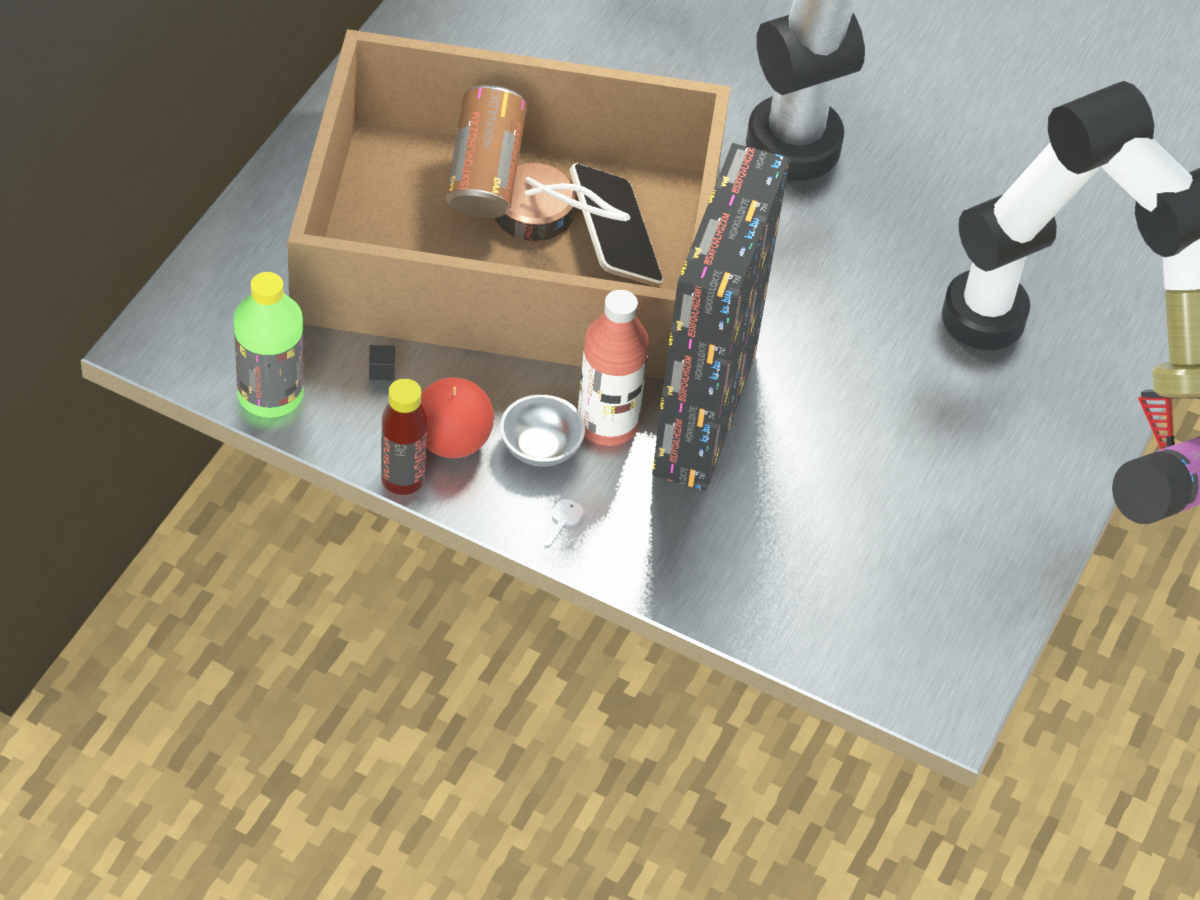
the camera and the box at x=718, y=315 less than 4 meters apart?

Yes

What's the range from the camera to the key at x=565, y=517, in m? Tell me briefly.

2.77 meters from the camera.

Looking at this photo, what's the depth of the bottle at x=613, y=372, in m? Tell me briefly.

I'd say 2.74 meters.

